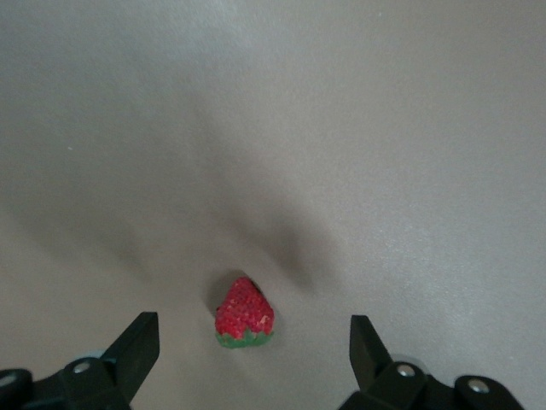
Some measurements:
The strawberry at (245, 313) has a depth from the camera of seventeen centimetres.
